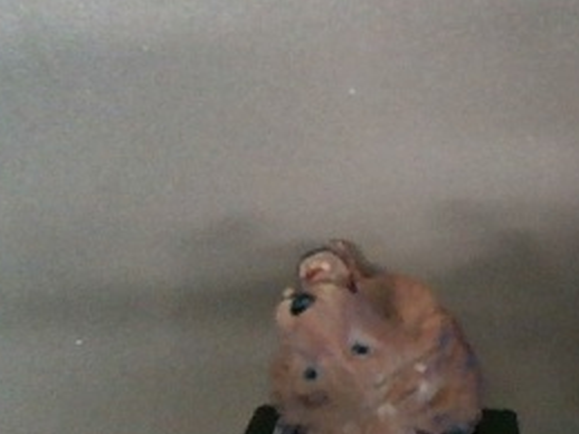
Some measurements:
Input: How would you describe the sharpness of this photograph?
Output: The photograph is blurry and somewhat grainy.
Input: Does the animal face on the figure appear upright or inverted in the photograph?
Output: Inverted
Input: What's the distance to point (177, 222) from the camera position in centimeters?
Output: approximately 19.2 cm
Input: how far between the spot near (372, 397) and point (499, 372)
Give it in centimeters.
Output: approximately 6.8 cm
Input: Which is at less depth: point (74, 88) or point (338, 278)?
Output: point (338, 278)
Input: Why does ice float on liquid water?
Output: Ice floats because it is less dense than liquid water.
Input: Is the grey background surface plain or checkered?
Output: Plain
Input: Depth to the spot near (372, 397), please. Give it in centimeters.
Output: approximately 13.5 cm
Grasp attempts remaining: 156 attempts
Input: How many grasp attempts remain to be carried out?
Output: 156 attempts
